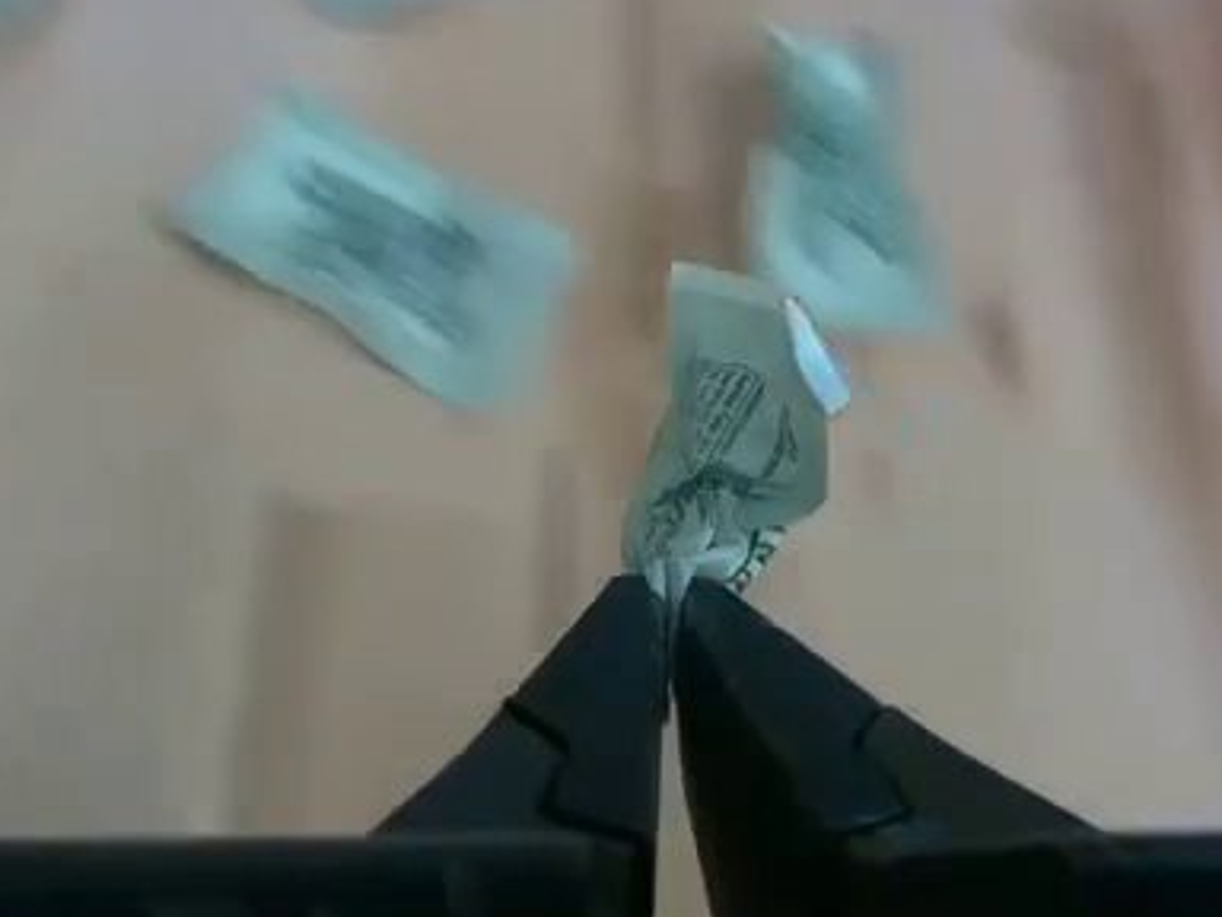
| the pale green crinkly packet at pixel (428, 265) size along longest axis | 5.9 cm |
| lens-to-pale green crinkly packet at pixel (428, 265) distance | 16.9 cm |
